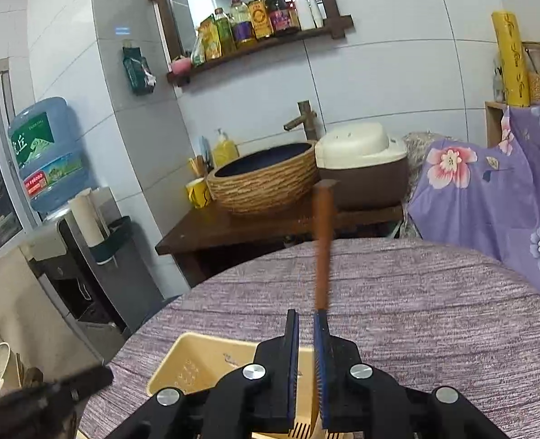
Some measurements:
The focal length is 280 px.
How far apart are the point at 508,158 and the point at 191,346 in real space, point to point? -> approx. 843 millimeters
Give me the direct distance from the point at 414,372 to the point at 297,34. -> approx. 1024 millimeters
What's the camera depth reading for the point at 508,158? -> approx. 544 millimeters
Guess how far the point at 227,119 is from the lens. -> approx. 1127 millimeters
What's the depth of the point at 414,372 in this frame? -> approx. 257 millimeters
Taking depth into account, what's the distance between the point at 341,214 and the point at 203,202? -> approx. 626 millimeters
